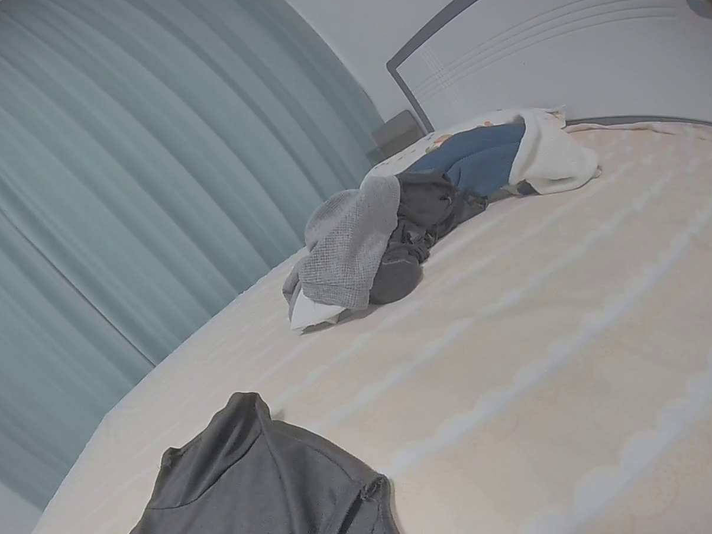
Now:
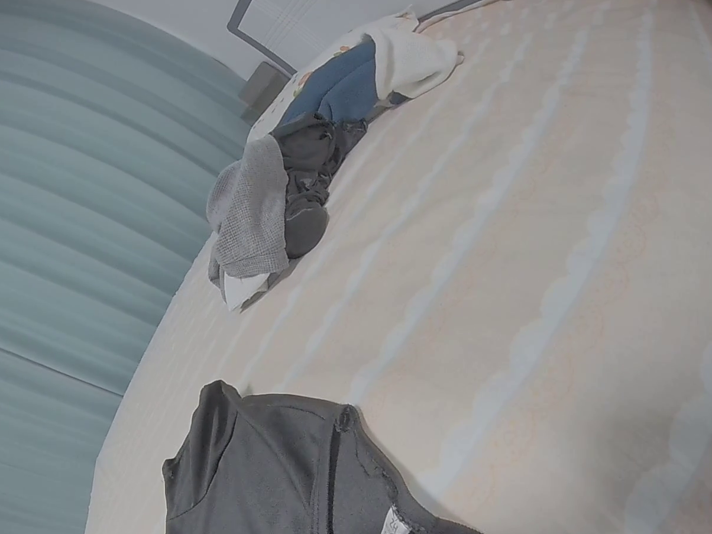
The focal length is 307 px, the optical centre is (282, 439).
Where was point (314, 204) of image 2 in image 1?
[413, 259]
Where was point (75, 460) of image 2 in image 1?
[86, 407]
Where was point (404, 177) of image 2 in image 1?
[513, 267]
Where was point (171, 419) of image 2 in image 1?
[192, 409]
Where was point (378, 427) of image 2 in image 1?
[406, 512]
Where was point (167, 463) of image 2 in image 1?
[170, 451]
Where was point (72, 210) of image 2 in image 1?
[180, 177]
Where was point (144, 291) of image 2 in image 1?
[213, 277]
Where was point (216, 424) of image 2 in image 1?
[235, 435]
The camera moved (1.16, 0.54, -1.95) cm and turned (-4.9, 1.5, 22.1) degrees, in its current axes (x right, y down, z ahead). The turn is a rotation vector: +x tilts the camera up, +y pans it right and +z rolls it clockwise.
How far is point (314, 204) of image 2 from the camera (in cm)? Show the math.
Same point in image 1: (413, 259)
Lens distortion: too large to triangulate
Depth ≈ 29.9 cm
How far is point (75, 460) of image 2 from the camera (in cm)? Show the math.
Same point in image 1: (86, 407)
Lens distortion: too large to triangulate
Depth ≈ 171.5 cm
